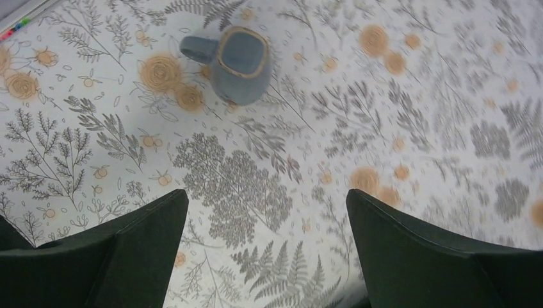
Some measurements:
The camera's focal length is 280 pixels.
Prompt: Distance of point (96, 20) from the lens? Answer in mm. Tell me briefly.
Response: Point (96, 20) sits 300 millimeters from the camera.

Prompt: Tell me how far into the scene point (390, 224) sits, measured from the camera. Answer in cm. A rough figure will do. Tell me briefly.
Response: Seen from the camera, point (390, 224) lies at a depth of 10 centimeters.

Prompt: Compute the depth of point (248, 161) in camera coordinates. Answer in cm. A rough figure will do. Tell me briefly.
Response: The range from the camera to point (248, 161) is 33 centimeters.

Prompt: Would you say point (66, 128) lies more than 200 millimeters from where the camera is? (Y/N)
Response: Y

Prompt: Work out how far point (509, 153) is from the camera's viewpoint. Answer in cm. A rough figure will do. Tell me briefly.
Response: The z-distance from the camera to point (509, 153) is 39 centimeters.

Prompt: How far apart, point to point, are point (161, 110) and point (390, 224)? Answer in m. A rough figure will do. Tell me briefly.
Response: The distance of point (161, 110) from point (390, 224) is about 0.28 meters.

